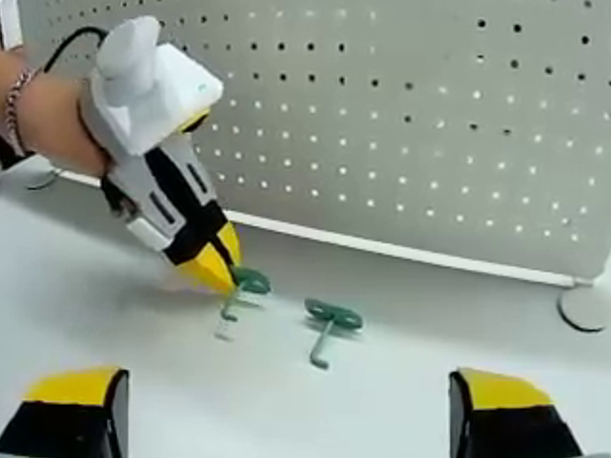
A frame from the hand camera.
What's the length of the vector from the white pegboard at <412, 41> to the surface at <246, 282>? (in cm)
~21.9 cm.
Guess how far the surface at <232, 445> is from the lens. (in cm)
~21.1 cm.
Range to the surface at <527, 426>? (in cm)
~7.2 cm.
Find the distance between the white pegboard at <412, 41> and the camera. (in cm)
~26.1 cm.
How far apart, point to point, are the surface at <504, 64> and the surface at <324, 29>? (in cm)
~13.8 cm.
